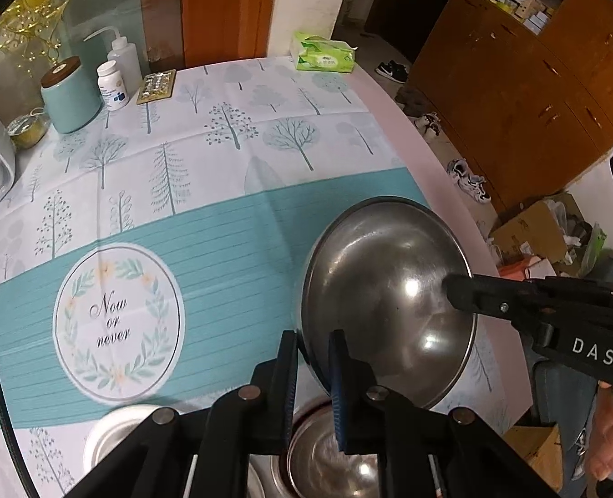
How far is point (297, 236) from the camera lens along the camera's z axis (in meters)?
0.361

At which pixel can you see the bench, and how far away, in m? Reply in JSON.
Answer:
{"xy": [357, 111], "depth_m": 0.494}

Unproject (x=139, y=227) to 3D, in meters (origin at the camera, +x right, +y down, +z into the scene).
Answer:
(-0.222, -0.032, 0.326)

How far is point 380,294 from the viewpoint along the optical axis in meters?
0.154

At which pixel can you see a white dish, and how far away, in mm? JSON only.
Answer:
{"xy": [112, 429], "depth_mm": 207}

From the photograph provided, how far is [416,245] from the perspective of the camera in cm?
15.5

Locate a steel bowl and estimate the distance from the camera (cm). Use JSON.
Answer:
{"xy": [385, 297], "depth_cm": 15.5}

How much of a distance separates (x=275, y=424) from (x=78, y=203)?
0.443 m

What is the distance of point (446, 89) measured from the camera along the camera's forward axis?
1529 mm

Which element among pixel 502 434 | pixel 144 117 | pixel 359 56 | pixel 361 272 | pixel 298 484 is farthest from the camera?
pixel 359 56

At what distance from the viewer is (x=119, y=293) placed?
28.7 centimetres

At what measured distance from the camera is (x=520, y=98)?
1.072 metres

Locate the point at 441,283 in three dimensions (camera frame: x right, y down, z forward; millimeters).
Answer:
(81, 20, 153)

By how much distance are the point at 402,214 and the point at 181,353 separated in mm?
269

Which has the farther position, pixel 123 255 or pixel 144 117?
pixel 144 117

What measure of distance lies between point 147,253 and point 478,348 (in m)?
0.480

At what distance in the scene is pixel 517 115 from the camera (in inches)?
45.00

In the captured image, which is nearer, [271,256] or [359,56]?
[271,256]

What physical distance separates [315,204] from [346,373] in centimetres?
31.8

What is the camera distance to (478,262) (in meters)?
0.404
